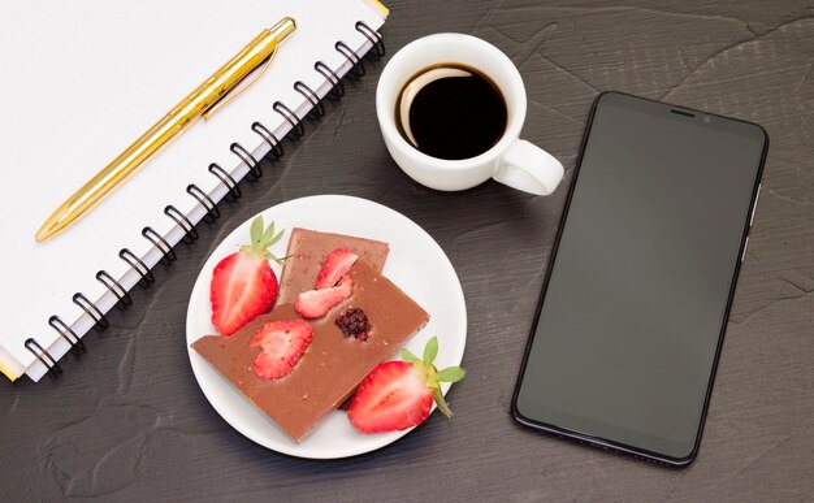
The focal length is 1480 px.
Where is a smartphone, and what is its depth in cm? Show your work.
Position in the image: (643, 280)
Edge pixels: (601, 446), (684, 108)
Size in the image = sqrt((684 - 601)**2 + (446 - 108)**2) = 348 px
Physical size ~ 15.0 cm
Depth = focal length * physical size / size in the image = 1480 * 15.0 / 348 = 63.8 cm
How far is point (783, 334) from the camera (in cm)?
63.9
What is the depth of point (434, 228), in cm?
65.4
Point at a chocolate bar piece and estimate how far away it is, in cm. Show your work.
Position in the image: (323, 352)
Edge pixels: (242, 391), (419, 306)
Size in the image = sqrt((419 - 242)**2 + (391 - 306)**2) = 196 px
Physical size ~ 8.2 cm
Depth = focal length * physical size / size in the image = 1480 * 8.2 / 196 = 61.9 cm
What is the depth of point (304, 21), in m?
0.659
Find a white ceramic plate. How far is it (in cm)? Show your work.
Position in the image: (399, 268)
Edge pixels: (225, 419), (428, 234)
Size in the image = sqrt((428 - 225)**2 + (419 - 234)**2) = 275 px
Physical size ~ 11.7 cm
Depth = focal length * physical size / size in the image = 1480 * 11.7 / 275 = 63.0 cm
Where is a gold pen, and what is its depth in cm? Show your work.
Position in the image: (172, 126)
Edge pixels: (37, 238), (294, 22)
Size in the image = sqrt((294 - 37)**2 + (238 - 22)**2) = 336 px
Physical size ~ 14.6 cm
Depth = focal length * physical size / size in the image = 1480 * 14.6 / 336 = 64.3 cm
